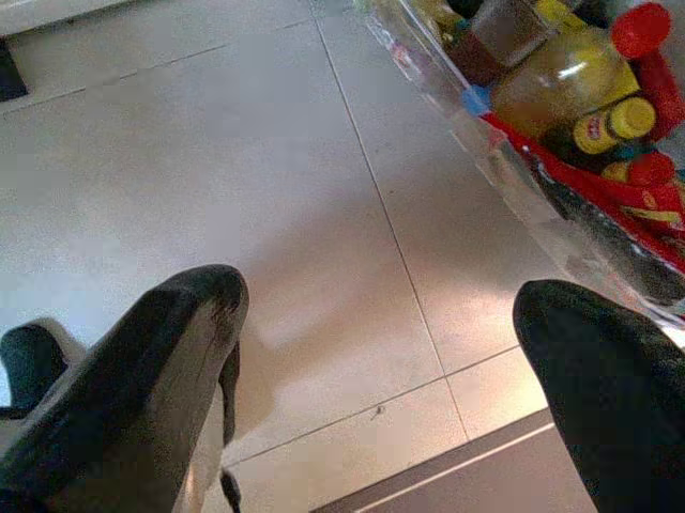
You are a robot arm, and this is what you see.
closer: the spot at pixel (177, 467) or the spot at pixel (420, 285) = The spot at pixel (177, 467).
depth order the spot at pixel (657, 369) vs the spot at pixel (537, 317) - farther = The spot at pixel (537, 317).
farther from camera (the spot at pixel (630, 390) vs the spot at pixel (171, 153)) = The spot at pixel (171, 153).
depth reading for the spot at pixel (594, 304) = 0.079 m.
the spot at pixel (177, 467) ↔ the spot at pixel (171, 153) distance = 0.637 m.
